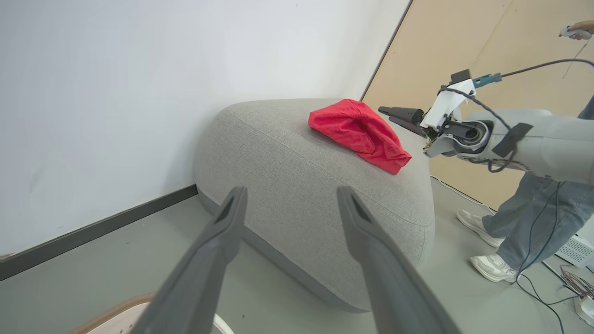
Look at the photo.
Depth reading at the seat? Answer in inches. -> 17.3
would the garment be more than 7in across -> no
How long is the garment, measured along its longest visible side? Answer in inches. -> 8.0
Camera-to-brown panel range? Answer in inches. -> 54.5
